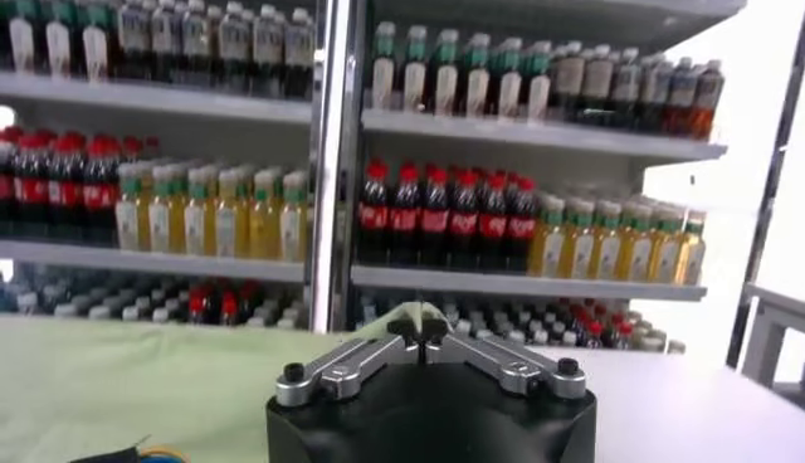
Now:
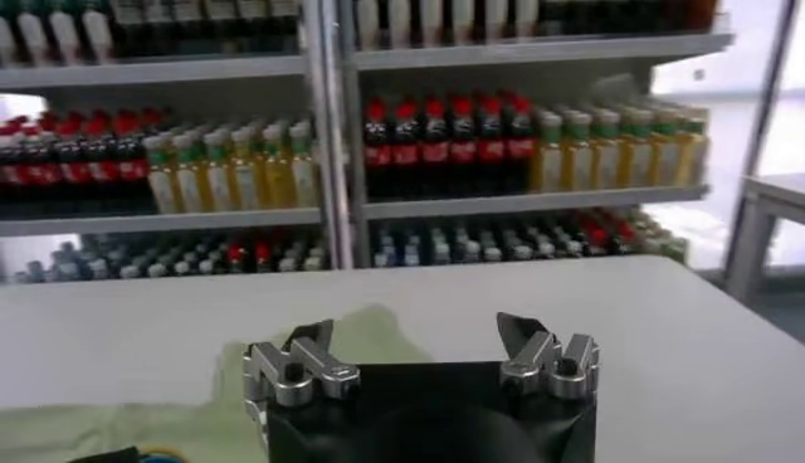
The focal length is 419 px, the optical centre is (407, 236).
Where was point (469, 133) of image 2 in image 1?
[471, 206]
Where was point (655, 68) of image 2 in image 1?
[651, 169]
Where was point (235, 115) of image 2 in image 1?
[225, 156]
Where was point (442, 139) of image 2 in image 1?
[442, 208]
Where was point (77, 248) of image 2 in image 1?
[8, 277]
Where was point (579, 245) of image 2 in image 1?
[574, 337]
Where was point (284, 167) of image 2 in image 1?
[270, 216]
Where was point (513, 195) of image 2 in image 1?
[508, 275]
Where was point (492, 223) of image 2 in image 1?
[482, 303]
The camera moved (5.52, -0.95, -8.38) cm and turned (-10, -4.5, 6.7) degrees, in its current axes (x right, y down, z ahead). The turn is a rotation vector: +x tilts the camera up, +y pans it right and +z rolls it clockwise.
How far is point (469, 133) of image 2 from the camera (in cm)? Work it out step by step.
Match in image 1: (471, 206)
Lens distortion: small
Corrected for the turn = (471, 206) rotated by (10, 4.5, -6.7) degrees = (499, 120)
Parallax in x = 499 - 469 = 30 px
Pixels from centre = 499 - 407 = 92 px
Depth = (focal length × move right - pixels from centre × move ahead) / parallax = (419 × 5.52 - 92 × (-8.38)) / 30 = (2312.88 - (-770.96)) / 30 = 3083.84 / 30 = 102.8 cm
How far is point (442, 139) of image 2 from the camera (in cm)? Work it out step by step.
Match in image 1: (442, 208)
Lens distortion: small
Corrected for the turn = (442, 208) rotated by (10, 4.5, -6.7) degrees = (469, 126)
Parallax in x = 469 - 442 = 27 px
Pixels from centre = 469 - 407 = 62 px
Depth = (focal length × move right - pixels from centre × move ahead) / parallax = (419 × 5.52 - 62 × (-8.38)) / 27 = (2312.88 - (-519.56)) / 27 = 2832.44 / 27 = 104.9 cm
